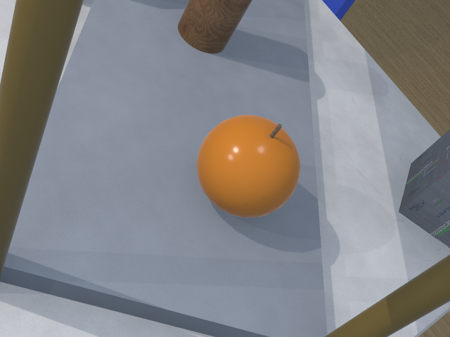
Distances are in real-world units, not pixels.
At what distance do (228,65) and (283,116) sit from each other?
61 mm

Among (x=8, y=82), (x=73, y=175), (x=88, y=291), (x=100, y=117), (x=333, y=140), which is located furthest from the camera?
(x=333, y=140)

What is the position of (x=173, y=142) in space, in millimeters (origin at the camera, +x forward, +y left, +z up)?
(354, 34, 17)

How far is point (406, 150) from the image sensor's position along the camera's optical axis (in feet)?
1.650

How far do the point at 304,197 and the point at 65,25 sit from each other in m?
0.260

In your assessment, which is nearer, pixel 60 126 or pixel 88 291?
pixel 88 291

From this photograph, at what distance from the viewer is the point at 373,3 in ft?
9.964

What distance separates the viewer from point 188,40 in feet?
1.393

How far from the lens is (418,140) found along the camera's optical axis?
52.3cm

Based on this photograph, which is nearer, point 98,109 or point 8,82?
point 8,82

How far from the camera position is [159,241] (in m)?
0.303

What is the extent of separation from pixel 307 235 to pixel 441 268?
0.128 meters

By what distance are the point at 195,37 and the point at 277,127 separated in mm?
152

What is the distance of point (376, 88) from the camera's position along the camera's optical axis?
548 mm

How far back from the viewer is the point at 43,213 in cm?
28.3

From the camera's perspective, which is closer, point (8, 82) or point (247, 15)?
point (8, 82)

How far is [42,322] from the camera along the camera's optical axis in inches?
10.46

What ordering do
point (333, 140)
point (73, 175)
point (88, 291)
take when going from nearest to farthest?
point (88, 291)
point (73, 175)
point (333, 140)

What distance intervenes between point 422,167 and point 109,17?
285 mm

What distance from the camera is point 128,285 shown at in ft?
0.916

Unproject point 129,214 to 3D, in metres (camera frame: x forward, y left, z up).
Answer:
(0.306, 0.055, -0.026)

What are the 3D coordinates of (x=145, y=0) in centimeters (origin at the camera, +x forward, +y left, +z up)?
(43.7, 6.5, 13.7)

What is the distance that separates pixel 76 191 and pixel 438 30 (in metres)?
3.327
